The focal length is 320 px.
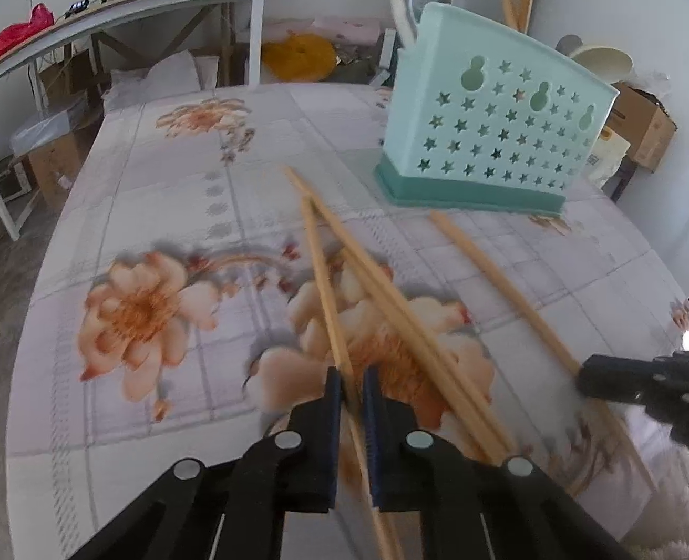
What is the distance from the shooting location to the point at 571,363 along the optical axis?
145 millimetres

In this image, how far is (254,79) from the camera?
2.484ft

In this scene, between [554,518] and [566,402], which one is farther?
[566,402]

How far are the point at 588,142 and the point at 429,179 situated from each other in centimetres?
15.8

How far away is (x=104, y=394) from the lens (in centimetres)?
10.7

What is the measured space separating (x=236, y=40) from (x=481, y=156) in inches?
66.13

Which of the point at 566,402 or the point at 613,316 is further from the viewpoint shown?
the point at 613,316

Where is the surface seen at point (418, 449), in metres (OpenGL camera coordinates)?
(0.018, -0.042, -0.070)

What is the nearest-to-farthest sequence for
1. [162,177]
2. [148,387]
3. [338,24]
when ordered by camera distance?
[148,387], [162,177], [338,24]

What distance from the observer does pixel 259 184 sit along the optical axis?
22.4 centimetres

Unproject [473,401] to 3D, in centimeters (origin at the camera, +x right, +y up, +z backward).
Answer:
(5.5, -5.1, -12.3)

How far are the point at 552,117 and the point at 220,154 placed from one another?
0.270 m

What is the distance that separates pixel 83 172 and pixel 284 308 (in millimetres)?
275

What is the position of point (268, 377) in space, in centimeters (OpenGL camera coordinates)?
(-3.2, -4.0, -12.7)

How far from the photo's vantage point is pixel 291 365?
0.433ft

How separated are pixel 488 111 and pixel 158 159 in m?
0.272

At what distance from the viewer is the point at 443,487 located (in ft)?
0.187

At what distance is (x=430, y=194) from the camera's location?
221mm

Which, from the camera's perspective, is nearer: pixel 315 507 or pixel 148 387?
pixel 315 507

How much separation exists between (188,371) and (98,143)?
33.2 cm

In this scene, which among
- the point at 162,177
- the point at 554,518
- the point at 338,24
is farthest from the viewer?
the point at 338,24

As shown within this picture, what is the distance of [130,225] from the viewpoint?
0.182 metres

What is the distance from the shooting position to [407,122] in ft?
0.617
